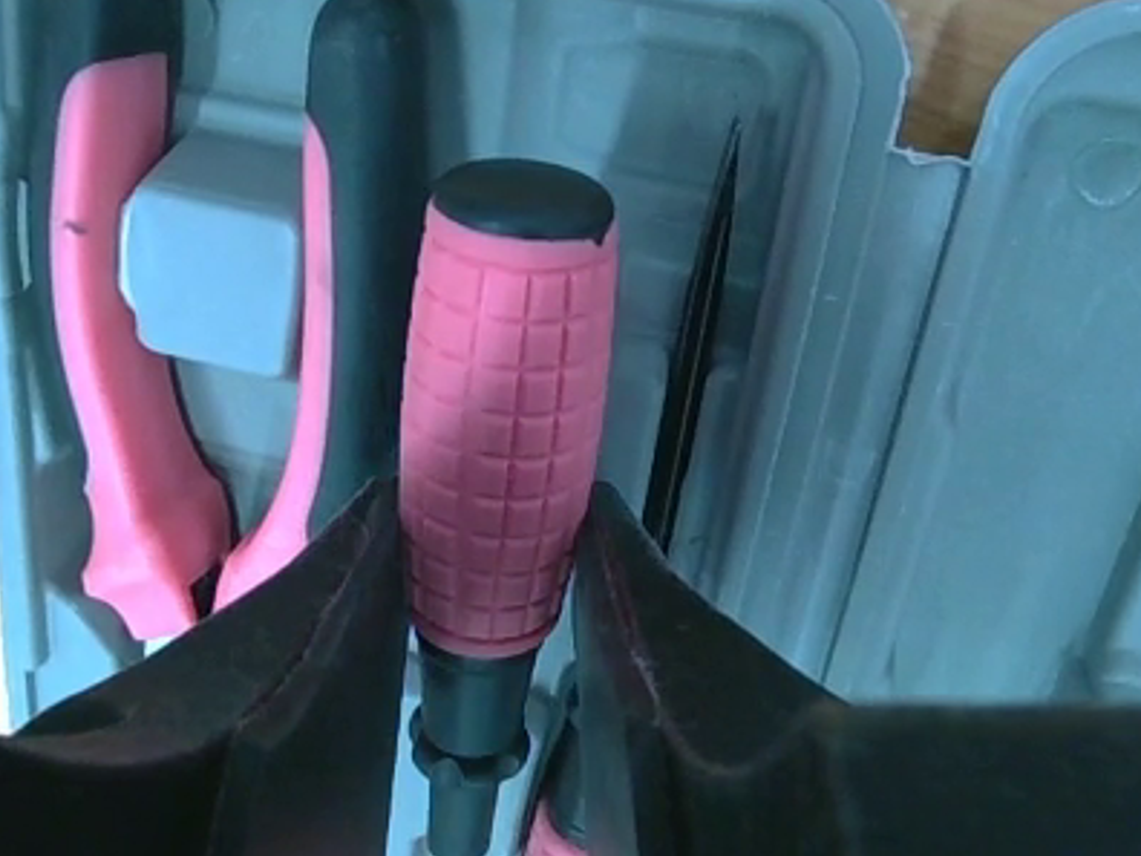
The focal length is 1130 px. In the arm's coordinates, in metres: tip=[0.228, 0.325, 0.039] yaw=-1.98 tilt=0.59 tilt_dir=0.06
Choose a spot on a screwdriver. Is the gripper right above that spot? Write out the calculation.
Screwdriver: at (522, 249)
Spot straight below the gripper: (493, 511)
Offset right in the picture ≈ 0.013 m
Offset up in the picture ≈ 0.044 m
Picture right, in the arm's axes = (cos(yaw), sin(yaw)) = (cos(-1.98), sin(-1.98)) = (-0.398, -0.917)
Picture up, in the arm's axes = (-sin(yaw), cos(yaw)) = (0.917, -0.398)
Move = offset right × picture right + offset up × picture up = 0.013 × (-0.398, -0.917) + 0.044 × (0.917, -0.398) = (0.035, -0.029) m
Goal = tip + move = (0.228, 0.325) + (0.035, -0.029) = (0.263, 0.296) m
Length of the move = √(0.035² + (-0.029)²) = 0.045 m
Lined up (within 0.02 m)? 0.045 ≥ 0.02, so no
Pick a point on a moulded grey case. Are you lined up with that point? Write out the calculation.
Moulded grey case: at (597, 38)
Spot straight below the gripper: (493, 511)
Offset right in the picture ≈ 0.009 m
Offset up in the picture ≈ 0.060 m
Picture right, in the arm's axes = (cos(yaw), sin(yaw)) = (cos(-1.98), sin(-1.98)) = (-0.398, -0.917)
Picture up, in the arm's axes = (-sin(yaw), cos(yaw)) = (0.917, -0.398)
Move = offset right × picture right + offset up × picture up = 0.009 × (-0.398, -0.917) + 0.060 × (0.917, -0.398) = (0.051, -0.032) m
Goal = tip + move = (0.228, 0.325) + (0.051, -0.032) = (0.279, 0.293) m
Length of the move = √(0.051² + (-0.032)²) = 0.060 m
Lined up (within 0.02 m)? 0.060 ≥ 0.02, so no
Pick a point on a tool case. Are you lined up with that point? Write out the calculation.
Tool case: at (1090, 407)
Spot straight below the gripper: (493, 511)
Offset right in the picture ≈ 0.073 m
Offset up in the picture ≈ 0.017 m
Picture right, in the arm's axes = (cos(yaw), sin(yaw)) = (cos(-1.98), sin(-1.98)) = (-0.398, -0.917)
Picture up, in the arm's axes = (-sin(yaw), cos(yaw)) = (0.917, -0.398)
Move = offset right × picture right + offset up × picture up = 0.073 × (-0.398, -0.917) + 0.017 × (0.917, -0.398) = (-0.013, -0.074) m
Goal = tip + move = (0.228, 0.325) + (-0.013, -0.074) = (0.215, 0.251) m
Length of the move = √((-0.013)² + (-0.074)²) = 0.075 m
Lined up (within 0.02 m)? 0.075 ≥ 0.02, so no
